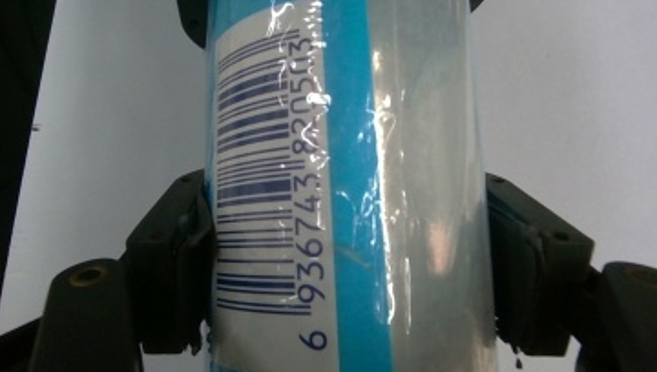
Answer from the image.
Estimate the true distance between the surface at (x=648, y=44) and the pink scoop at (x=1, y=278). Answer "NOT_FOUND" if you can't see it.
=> NOT_FOUND
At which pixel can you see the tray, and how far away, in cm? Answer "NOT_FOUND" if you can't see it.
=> NOT_FOUND
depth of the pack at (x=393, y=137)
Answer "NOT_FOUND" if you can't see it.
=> 6.7 centimetres
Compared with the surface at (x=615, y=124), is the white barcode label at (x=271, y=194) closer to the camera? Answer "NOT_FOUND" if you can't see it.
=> Yes
